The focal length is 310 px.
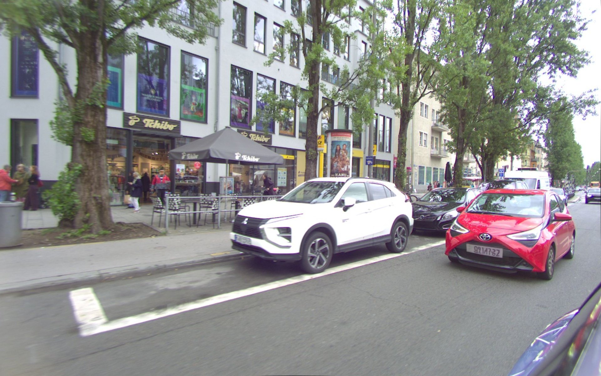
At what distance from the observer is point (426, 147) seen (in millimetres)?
43347

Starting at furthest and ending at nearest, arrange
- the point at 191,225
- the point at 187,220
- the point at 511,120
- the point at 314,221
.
the point at 511,120 > the point at 187,220 > the point at 191,225 > the point at 314,221

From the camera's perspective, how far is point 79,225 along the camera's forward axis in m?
7.54

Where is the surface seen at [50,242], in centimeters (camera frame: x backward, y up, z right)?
(-671, -120, -531)

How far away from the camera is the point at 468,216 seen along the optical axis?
19.4 feet

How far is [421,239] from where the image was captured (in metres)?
8.70

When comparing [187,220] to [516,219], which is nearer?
[516,219]

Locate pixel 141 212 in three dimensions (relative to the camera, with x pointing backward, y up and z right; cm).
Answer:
(-1218, -105, -607)

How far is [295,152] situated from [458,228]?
58.9 ft

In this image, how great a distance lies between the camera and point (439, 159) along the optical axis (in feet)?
154

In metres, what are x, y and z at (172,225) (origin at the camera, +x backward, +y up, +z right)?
(-9.29, -1.18, -3.72)

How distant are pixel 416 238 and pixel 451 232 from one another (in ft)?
9.66

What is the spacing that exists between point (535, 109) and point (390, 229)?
27.6 m

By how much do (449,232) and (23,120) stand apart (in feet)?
51.8

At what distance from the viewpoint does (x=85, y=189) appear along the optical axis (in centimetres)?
760

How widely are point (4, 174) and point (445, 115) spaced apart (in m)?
26.7

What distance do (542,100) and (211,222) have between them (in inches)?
1081

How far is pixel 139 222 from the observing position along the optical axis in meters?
9.81

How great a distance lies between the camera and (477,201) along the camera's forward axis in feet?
21.3

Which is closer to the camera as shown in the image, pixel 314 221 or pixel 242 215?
pixel 314 221

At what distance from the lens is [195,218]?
1086 centimetres

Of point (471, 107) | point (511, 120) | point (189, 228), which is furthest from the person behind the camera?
point (511, 120)

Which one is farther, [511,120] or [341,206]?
[511,120]
